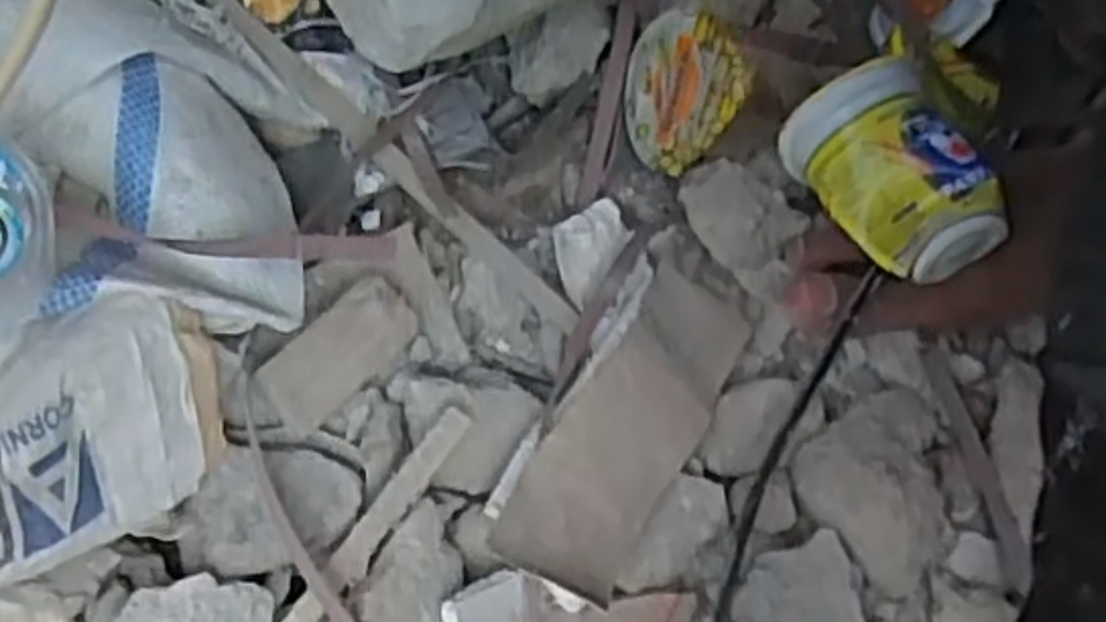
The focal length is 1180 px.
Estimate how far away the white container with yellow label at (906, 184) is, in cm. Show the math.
Opposite edges: (823, 85), (965, 267)
Real size ≈ 10.3 cm
Size in the image = √((965 − 823)² + (267 − 85)²) = 231 px
Distance = focal length × real size ÷ size in the image = 1180 × 10.3 ÷ 231 = 52.6 cm
